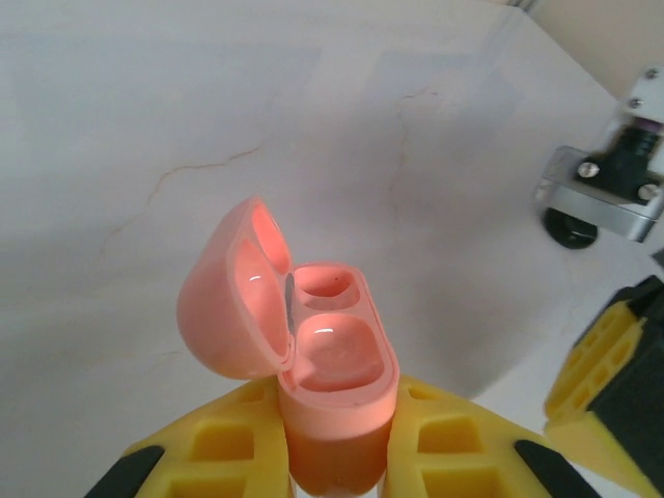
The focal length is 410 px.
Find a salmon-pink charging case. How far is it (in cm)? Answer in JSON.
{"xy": [339, 347], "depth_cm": 8.0}
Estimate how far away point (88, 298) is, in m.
0.190
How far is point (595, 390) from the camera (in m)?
0.150
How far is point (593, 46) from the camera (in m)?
0.695
